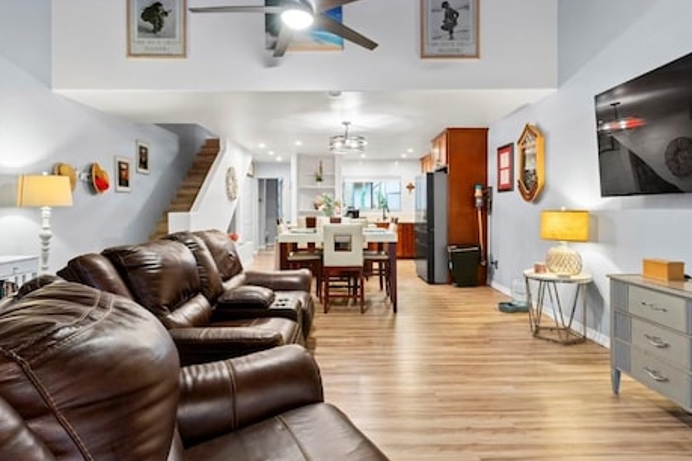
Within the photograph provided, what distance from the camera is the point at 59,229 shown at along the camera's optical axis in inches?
179

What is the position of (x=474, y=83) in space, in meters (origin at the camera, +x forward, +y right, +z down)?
(4.40, 1.31, -1.51)

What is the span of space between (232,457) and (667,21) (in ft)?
11.7

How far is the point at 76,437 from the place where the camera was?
0.72 metres

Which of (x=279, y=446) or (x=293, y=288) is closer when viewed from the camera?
(x=279, y=446)

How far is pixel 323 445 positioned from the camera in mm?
1351

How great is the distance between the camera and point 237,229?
9.21m

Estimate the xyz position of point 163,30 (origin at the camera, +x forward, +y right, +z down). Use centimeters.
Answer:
(425, -182, -200)

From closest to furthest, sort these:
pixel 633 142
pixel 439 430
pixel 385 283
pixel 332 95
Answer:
1. pixel 439 430
2. pixel 633 142
3. pixel 332 95
4. pixel 385 283

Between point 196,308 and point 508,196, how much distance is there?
14.2ft

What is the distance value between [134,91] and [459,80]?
3.29 m

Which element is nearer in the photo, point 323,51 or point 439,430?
point 439,430

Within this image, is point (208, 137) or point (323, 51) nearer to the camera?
point (323, 51)

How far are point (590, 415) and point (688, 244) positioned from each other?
4.00ft

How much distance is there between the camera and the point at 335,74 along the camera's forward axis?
4.37 metres

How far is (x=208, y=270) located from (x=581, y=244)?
3.22 meters

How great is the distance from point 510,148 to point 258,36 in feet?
11.2

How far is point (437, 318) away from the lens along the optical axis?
471cm

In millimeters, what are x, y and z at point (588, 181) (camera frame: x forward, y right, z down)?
(3829, 2121, -437)

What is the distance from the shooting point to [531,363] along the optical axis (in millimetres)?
3404

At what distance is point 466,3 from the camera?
4322mm

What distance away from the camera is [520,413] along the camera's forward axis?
2.63 meters

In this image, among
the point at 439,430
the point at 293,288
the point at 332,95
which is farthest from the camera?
the point at 332,95
